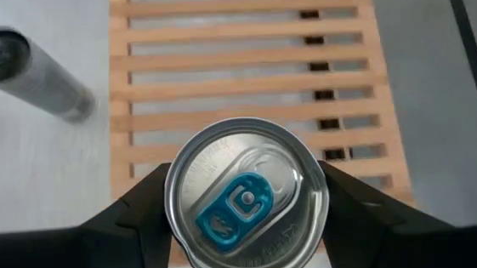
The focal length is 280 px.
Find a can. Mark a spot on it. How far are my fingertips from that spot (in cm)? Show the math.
Where the fingertips would meet: at (242, 180), depth ≈ 10.9 cm
Can: at (15, 66), depth ≈ 25.2 cm
Forward = object depth - fingertip depth = 25.2 - 10.9 = 14.3 cm
Right of the fingertips ≈ -19.6 cm
Down from the fingertips ≈ -8.0 cm
Total distance = sqrt(forward^2 + right^2 + down^2) = sqrt(14.3^2 + (-19.6)^2 + (-8.0)^2) = 25.5 cm
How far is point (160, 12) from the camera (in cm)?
25.6
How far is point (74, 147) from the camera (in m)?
0.393
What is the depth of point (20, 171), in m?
0.383
